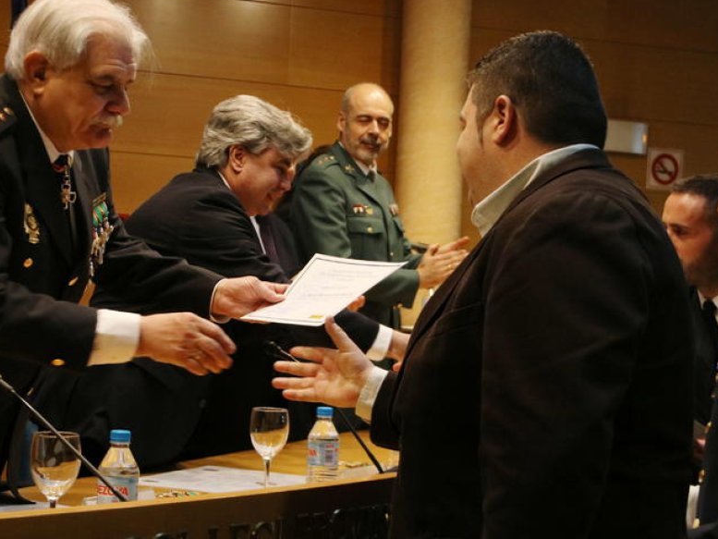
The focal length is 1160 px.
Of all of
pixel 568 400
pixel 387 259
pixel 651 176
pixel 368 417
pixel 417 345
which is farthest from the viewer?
pixel 651 176

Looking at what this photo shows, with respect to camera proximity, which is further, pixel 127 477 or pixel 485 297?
pixel 127 477

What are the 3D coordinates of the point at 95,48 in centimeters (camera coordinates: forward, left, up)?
(217, 50, 42)

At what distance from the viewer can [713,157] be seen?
298 inches

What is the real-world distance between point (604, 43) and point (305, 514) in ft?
18.9

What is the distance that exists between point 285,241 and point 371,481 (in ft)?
5.44

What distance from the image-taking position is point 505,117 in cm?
171

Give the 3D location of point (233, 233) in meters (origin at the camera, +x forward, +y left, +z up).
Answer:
(3.17, 0.35, 0.10)

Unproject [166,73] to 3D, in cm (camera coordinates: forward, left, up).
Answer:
(635, 106, 109)

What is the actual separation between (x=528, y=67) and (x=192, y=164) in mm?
4905

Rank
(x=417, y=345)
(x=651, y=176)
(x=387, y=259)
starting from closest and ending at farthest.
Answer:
(x=417, y=345) → (x=387, y=259) → (x=651, y=176)

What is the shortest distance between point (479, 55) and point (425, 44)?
0.49m

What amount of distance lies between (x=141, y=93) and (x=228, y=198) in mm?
3232

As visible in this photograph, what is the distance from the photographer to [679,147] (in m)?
7.51

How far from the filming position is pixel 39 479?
6.53ft

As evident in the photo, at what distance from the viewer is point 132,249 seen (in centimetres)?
268

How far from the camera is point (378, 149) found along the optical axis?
498 cm

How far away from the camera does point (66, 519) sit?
1.69m

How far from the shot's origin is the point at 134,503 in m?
1.81

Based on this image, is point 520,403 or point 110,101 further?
point 110,101

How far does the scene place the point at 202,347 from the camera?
6.98 ft

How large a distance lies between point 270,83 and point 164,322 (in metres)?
4.67
